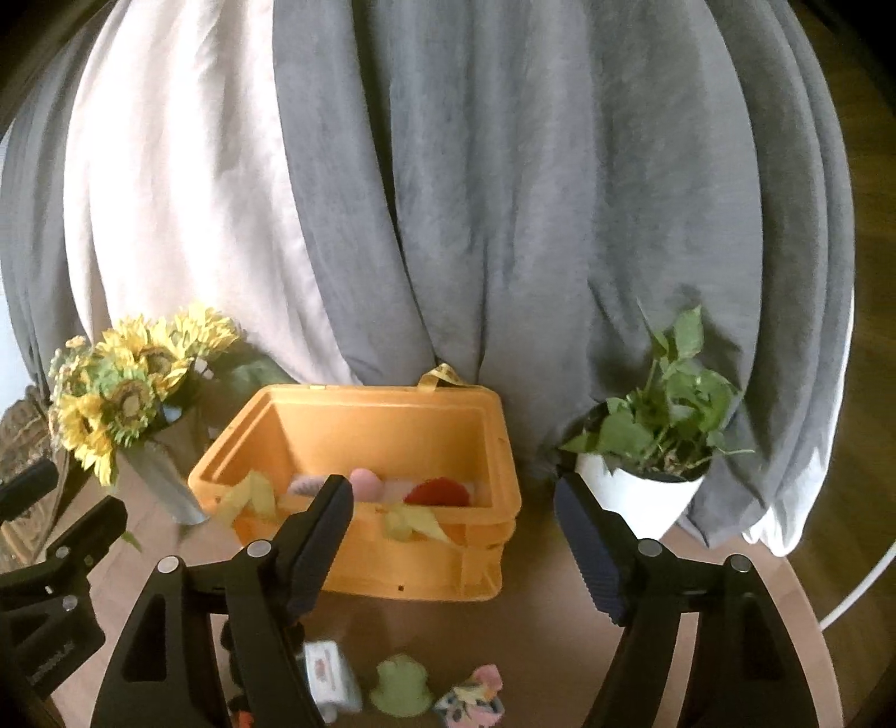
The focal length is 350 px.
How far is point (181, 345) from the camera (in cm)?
27.5
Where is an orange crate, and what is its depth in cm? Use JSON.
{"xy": [392, 566], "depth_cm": 28.3}
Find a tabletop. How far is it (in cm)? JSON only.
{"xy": [537, 633], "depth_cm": 26.0}
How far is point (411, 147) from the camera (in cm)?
26.5
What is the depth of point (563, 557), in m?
0.340
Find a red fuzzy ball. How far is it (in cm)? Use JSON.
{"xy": [439, 493], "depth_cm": 34.7}
